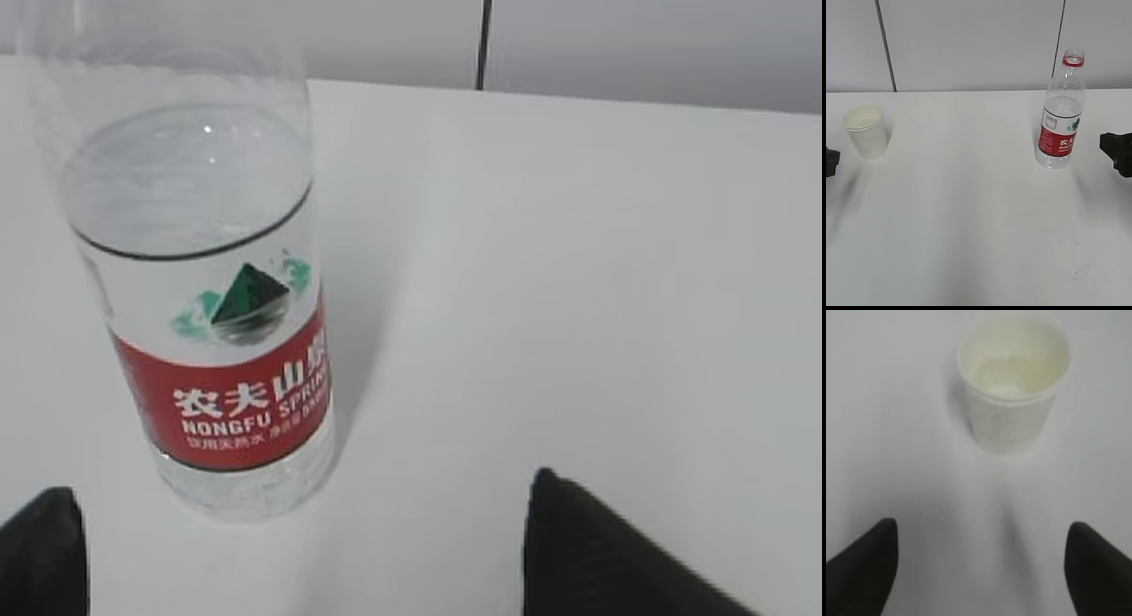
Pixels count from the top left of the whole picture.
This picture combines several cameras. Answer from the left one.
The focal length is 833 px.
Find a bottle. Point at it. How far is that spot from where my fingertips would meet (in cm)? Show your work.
Where the fingertips would meet: pixel (304, 533), depth: about 12.1 cm
Bottle: pixel (201, 250), depth: about 18.4 cm
Ahead = object depth - fingertip depth = 18.4 - 12.1 = 6.3 cm
Right of the fingertips: about -2.3 cm
Down from the fingertips: about -4.9 cm
Straight-line distance = sqrt(ahead^2 + right^2 + down^2) = sqrt(6.3^2 + (-2.3)^2 + (-4.9)^2) = 8.3 cm
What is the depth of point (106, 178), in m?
0.167
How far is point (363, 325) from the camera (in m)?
0.341
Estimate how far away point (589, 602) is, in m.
0.096
